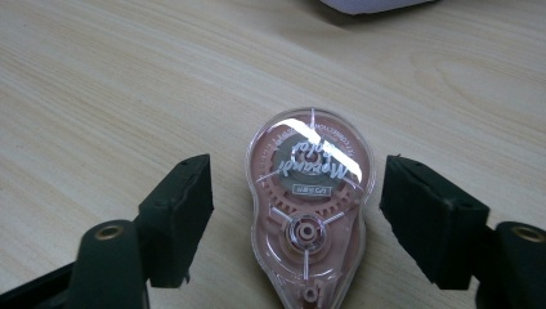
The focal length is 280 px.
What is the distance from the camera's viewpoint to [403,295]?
0.10m

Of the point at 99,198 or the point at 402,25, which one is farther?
the point at 402,25

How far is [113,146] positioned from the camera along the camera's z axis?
13.2 cm

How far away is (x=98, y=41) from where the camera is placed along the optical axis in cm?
16.4

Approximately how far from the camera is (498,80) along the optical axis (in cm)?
14.4

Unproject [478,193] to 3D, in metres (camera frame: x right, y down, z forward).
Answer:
(0.087, 0.016, 0.117)

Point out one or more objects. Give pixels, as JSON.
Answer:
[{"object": "pencil case", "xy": [374, 4]}, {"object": "clear pink correction-tape dispenser", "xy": [309, 206]}]

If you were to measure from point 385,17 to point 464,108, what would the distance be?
0.07 metres

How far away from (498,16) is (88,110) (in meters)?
0.24

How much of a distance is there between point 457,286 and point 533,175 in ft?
0.29

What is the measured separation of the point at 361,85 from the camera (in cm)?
14.4

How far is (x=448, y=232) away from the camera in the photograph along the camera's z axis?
0.215ft

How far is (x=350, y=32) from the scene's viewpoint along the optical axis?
0.532 ft

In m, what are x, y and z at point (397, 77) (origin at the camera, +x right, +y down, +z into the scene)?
(0.066, -0.041, 0.146)

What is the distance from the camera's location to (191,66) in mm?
153

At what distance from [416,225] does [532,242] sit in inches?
0.93

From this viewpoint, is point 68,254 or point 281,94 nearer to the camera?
point 68,254
